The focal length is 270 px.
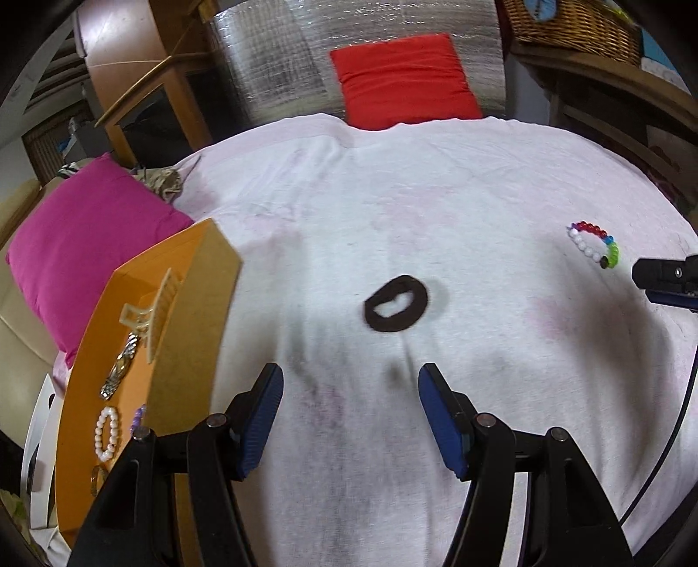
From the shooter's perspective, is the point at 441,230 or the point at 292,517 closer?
the point at 292,517

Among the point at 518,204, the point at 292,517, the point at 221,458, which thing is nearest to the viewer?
the point at 221,458

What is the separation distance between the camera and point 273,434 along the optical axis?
0.511 feet

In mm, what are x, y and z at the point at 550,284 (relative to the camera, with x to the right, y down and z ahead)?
(160, -12, 167)

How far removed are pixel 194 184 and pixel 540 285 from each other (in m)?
0.660

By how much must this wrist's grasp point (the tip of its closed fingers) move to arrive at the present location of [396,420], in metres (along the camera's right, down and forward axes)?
(0.029, 0.037, 0.014)

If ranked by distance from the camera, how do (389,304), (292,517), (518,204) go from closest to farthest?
1. (292,517)
2. (389,304)
3. (518,204)

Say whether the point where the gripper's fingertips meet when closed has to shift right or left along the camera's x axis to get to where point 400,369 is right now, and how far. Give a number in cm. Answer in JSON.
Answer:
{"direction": "right", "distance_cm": 3.4}

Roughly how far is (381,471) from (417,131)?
57.8 centimetres

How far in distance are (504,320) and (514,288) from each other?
3.2cm

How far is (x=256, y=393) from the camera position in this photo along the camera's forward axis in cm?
9.5

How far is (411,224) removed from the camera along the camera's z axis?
0.817ft

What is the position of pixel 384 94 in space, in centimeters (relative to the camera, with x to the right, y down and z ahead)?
(10.3, -58.0, 59.2)

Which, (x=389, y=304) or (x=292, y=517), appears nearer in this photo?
(x=292, y=517)

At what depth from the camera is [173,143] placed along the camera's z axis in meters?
0.681

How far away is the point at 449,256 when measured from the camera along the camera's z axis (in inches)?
8.33

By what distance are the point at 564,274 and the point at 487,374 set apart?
117 millimetres

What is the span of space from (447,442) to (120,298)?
39.7cm

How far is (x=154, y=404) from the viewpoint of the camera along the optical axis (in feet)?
0.410

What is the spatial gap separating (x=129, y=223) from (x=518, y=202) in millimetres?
612

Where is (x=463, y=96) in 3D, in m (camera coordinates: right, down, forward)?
(0.335, -0.590, 0.561)

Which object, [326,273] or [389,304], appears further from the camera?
[326,273]

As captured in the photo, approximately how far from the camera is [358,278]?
22.5 cm

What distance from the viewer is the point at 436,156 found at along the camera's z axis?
1.161 ft

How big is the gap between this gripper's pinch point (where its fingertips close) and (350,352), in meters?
0.052

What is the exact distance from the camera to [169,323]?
156 millimetres

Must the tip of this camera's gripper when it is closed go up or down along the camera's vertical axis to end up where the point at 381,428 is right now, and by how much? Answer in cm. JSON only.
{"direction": "down", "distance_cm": 4.1}
